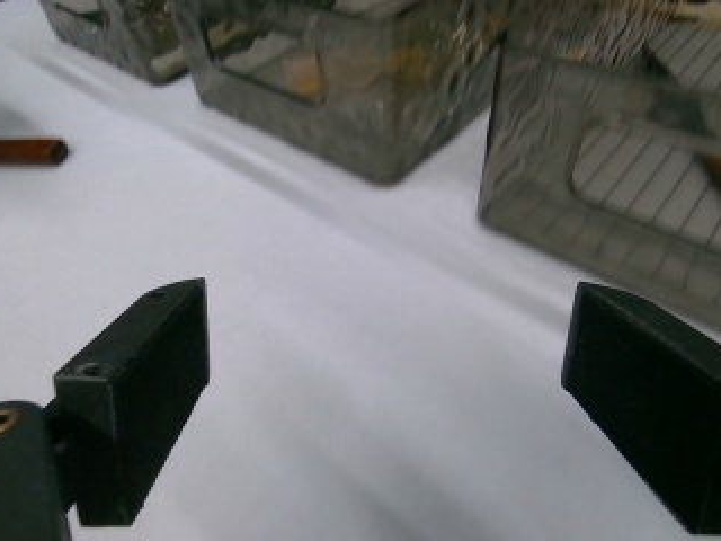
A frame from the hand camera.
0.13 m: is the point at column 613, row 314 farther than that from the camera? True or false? False
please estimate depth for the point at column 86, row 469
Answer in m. ~0.063 m
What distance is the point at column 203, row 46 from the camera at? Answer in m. ~0.252 m
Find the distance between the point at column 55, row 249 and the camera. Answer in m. ~0.215 m
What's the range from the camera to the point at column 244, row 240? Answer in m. ~0.212 m
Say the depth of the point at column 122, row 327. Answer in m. ~0.074 m
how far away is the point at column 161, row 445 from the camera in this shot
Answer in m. ~0.075 m
